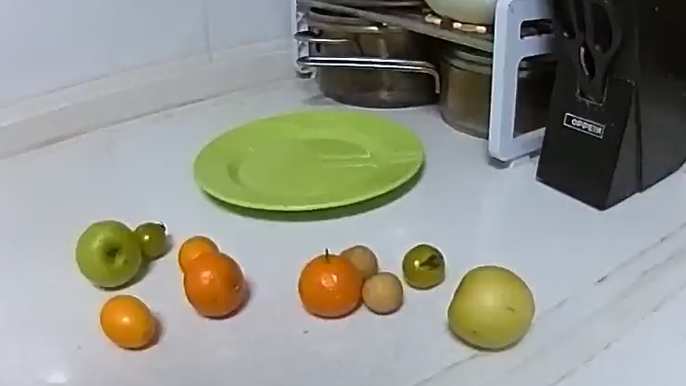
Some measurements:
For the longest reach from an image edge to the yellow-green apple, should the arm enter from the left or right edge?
left
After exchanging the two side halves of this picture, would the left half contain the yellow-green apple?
yes
